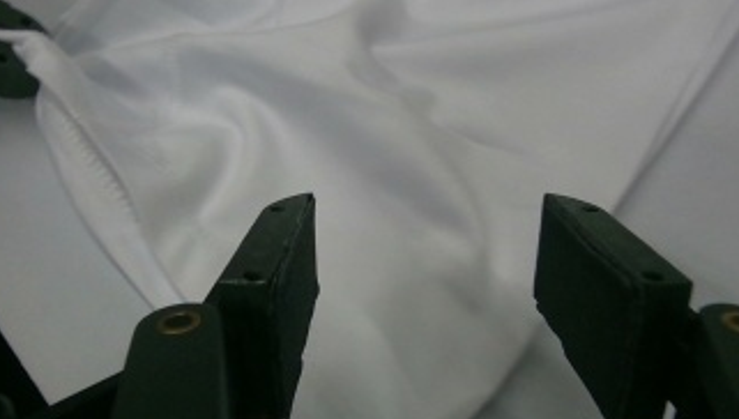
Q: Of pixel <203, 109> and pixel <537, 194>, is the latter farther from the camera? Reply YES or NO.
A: NO.
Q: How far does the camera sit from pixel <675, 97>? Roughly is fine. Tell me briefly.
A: Approximately 15 cm.
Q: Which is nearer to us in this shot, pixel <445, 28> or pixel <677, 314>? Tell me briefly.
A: Looks like pixel <677, 314>.
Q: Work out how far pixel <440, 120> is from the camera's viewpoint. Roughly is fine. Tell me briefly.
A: Maybe 16 cm.
